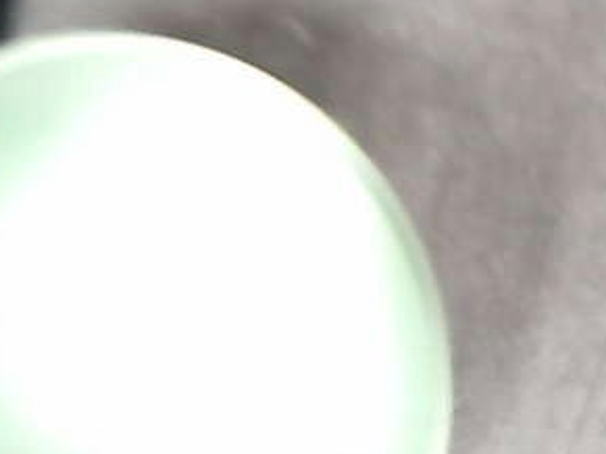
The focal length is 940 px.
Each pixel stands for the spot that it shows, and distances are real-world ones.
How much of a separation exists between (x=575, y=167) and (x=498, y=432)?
6.5cm

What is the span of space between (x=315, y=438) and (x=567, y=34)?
0.371 ft

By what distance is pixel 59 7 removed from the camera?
0.25 meters

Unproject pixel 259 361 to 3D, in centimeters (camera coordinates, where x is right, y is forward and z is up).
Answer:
(-1.1, 23.0, -3.3)

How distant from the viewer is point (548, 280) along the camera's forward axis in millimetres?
219

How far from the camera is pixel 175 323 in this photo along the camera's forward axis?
0.24m

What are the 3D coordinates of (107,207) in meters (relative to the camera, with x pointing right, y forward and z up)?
(-0.049, 0.241, 0.005)

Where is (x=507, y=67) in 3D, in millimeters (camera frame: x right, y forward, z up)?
(48, 226, 38)

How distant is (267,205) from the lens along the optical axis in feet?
0.76

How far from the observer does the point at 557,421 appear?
21.5cm

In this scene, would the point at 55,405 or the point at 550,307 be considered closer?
the point at 550,307

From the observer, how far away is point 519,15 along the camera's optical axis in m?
0.23

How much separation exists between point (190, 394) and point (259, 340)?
2.2 cm

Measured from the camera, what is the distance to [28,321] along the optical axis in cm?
24.4

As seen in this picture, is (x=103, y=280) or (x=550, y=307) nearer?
(x=550, y=307)

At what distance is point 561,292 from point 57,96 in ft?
0.40

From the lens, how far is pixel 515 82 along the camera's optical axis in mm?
226

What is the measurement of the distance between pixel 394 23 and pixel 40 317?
11.5 centimetres

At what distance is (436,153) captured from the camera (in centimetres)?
22.7

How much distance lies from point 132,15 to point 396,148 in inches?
2.94
